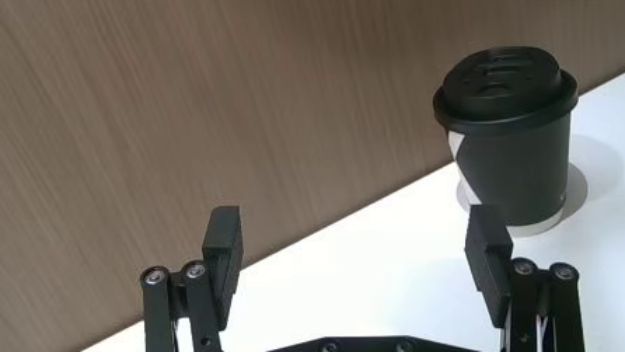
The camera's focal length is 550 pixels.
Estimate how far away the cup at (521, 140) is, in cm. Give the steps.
True size ~ 7.8 cm
Edges: (446, 131), (568, 146)
Size in the image = sqrt((568 - 446)**2 + (146 - 131)**2) = 123 px
Distance = focal length * true size / size in the image = 550 * 7.8 / 123 = 34.9 cm
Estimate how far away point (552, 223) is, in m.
0.367
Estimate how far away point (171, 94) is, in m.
0.360
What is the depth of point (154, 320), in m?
0.146
